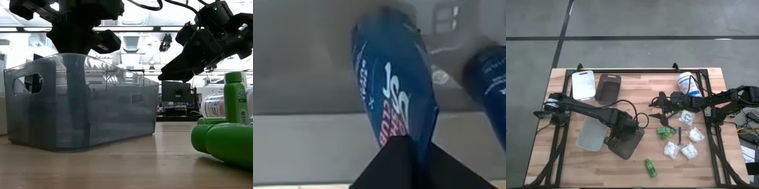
### whether the surface at (315, 123) is farther from the viewer than the surface at (422, 66)
(yes/no)
yes

### Could you estimate how far the surface at (389, 37) is from the camera?
14.0 centimetres

### Which is nearer in depth, the surface at (504, 180) or the surface at (406, 4)?
the surface at (406, 4)

### What's the distance to the surface at (404, 40) from the camera position?
13.6 centimetres

### What distance is the surface at (464, 62) from the camera at?
19.4 centimetres

### Estimate the distance that separates the surface at (464, 62) and the surface at (404, 40).
6.6 centimetres

